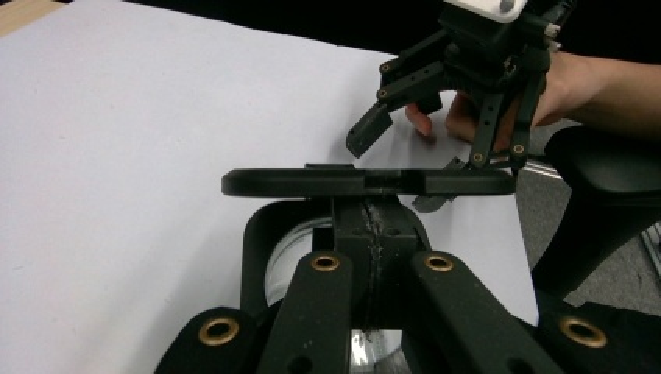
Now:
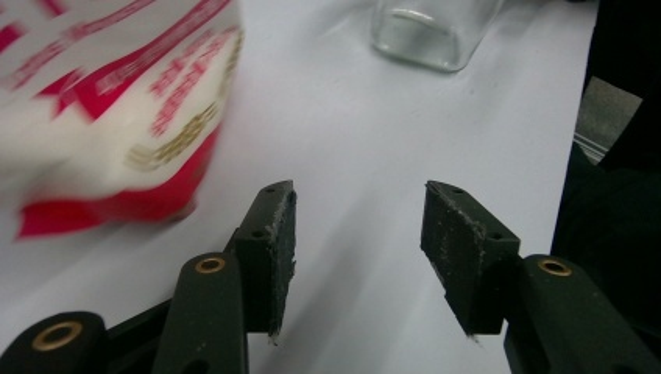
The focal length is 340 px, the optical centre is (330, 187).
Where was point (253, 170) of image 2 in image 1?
out of view
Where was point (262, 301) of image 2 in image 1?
on the gripper
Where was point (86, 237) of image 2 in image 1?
out of view
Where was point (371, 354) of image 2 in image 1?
out of view
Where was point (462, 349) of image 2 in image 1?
out of view
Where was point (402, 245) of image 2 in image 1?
out of view
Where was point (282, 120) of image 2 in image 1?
out of view
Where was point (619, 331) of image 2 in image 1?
on the gripper
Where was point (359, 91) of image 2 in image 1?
out of view
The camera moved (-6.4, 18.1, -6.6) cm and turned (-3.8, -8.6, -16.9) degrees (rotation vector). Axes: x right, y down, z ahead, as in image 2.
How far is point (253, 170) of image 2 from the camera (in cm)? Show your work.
Same point in image 1: out of view, so can't triangulate
Depth by eye ≈ 17.0 cm
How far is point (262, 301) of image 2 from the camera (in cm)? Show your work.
Same point in image 1: it moves with the camera, so can't triangulate
Depth by eye ≈ 7.4 cm
